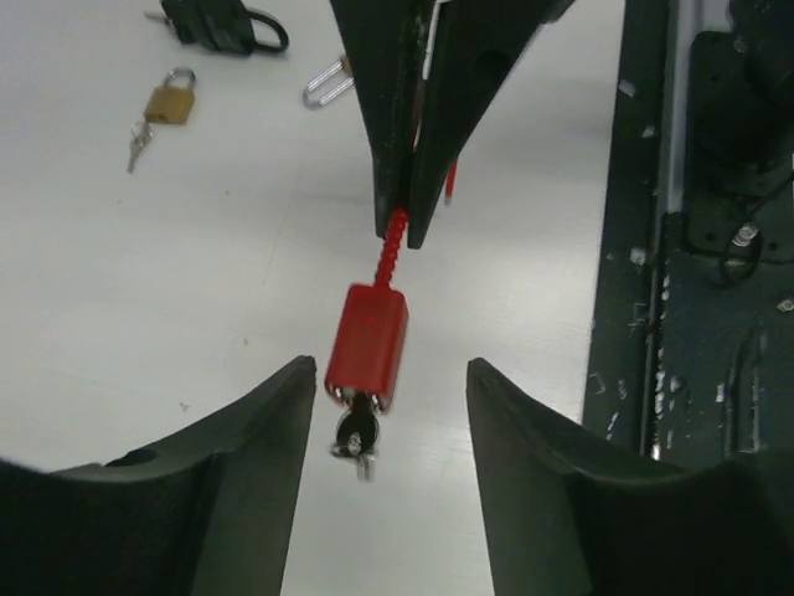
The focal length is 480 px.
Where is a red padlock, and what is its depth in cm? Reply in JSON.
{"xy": [374, 323], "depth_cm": 13.3}
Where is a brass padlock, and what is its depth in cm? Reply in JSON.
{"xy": [169, 106], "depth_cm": 41.8}
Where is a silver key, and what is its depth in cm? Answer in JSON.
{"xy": [142, 129], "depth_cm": 42.2}
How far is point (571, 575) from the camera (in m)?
0.060
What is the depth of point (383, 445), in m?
0.316
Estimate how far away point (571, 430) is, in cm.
9.2
